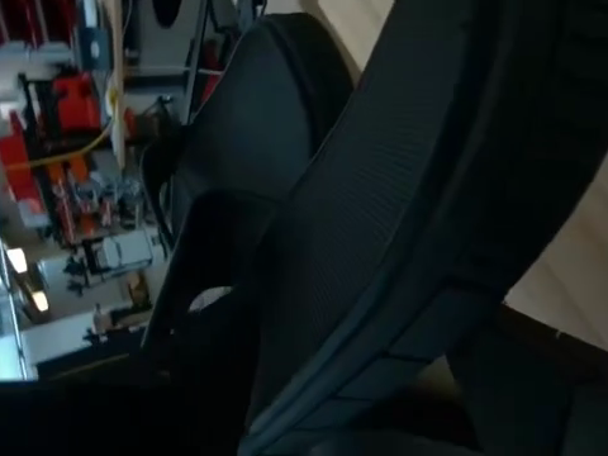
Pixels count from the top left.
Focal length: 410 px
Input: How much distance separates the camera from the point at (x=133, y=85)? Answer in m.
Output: about 2.29 meters
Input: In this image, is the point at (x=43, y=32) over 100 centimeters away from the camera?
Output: yes
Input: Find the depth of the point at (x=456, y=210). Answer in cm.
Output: about 7 centimeters
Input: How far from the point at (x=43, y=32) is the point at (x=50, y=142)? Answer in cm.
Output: about 179 centimeters
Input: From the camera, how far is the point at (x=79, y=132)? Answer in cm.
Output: about 219 centimeters
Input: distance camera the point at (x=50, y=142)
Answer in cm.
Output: about 214 centimeters
